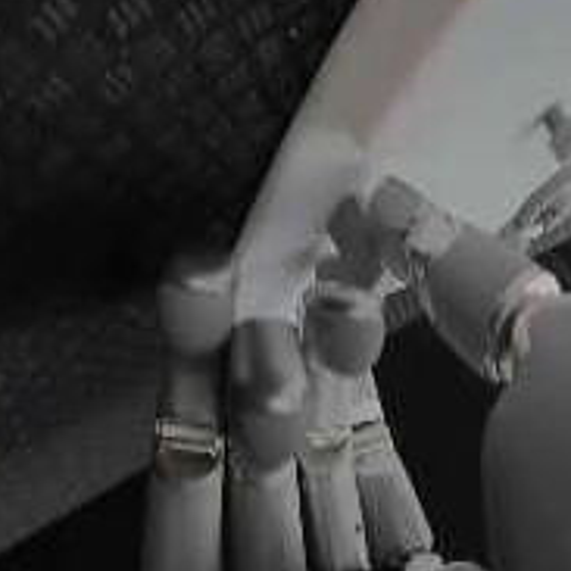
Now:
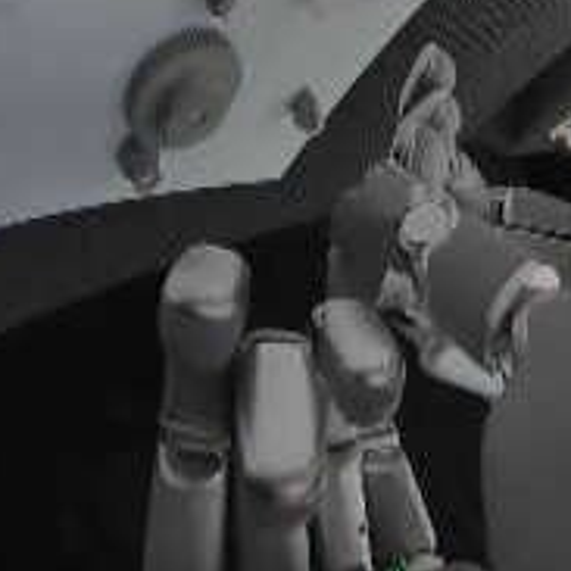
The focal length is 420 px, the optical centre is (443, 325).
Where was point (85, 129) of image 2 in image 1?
[498, 218]
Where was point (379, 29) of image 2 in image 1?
out of view
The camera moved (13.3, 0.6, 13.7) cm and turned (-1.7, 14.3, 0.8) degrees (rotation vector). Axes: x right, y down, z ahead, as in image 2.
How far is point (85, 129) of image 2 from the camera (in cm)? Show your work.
Same point in image 1: (498, 218)
Lens distortion: too large to triangulate
Depth by eye ≈ 14.5 cm
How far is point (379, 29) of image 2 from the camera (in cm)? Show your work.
Same point in image 1: out of view, so can't triangulate
Depth by eye ≈ 26.4 cm
